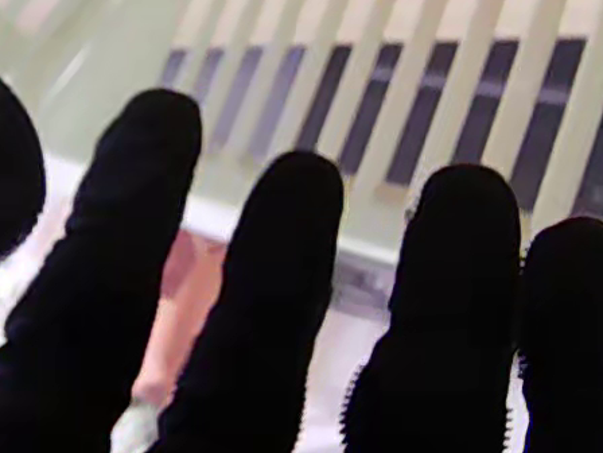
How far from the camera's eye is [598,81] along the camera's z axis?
262 millimetres

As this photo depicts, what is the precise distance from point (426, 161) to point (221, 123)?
0.09 m

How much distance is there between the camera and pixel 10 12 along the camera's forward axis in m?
0.31

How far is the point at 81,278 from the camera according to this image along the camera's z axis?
4.54 inches

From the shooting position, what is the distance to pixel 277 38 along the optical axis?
1.051ft

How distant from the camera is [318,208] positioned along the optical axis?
0.477ft

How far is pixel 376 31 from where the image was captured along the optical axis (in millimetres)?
304

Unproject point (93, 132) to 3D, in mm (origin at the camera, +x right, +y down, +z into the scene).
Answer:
(-98, -44, 334)

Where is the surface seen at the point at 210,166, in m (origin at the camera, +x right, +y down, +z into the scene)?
(-0.039, -0.025, 0.311)

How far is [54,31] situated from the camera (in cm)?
33.0

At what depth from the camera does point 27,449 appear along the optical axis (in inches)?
4.10

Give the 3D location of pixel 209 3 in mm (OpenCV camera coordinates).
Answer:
(-43, -104, 335)

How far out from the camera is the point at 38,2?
320 millimetres
